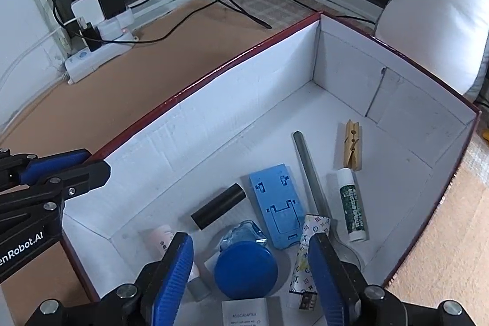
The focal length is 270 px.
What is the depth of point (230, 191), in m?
0.25
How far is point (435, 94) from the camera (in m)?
0.21
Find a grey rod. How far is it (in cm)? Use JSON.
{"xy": [311, 171], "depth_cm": 26.3}
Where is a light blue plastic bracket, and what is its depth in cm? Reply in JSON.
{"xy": [278, 206], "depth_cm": 24.4}
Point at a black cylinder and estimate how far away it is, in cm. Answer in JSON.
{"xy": [217, 204], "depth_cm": 24.4}
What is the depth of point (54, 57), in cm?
34.4
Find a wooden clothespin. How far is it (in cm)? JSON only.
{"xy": [351, 144], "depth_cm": 26.7}
